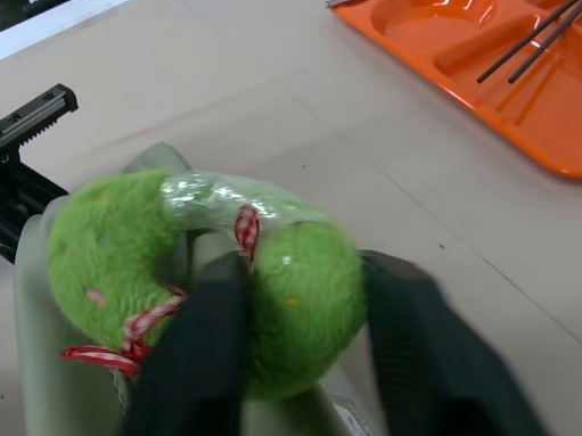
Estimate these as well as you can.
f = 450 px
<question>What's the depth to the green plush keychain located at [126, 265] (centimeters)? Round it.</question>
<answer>Depth: 10 centimeters.</answer>
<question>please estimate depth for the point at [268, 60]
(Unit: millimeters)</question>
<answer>I'd estimate 456 millimeters.</answer>
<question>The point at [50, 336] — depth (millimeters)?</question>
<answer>Roughly 106 millimeters.</answer>
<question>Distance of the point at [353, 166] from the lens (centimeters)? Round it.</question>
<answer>About 34 centimeters from the camera.</answer>
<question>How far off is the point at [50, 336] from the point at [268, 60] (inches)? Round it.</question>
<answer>approx 16 inches</answer>
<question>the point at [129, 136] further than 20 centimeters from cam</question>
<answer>Yes</answer>
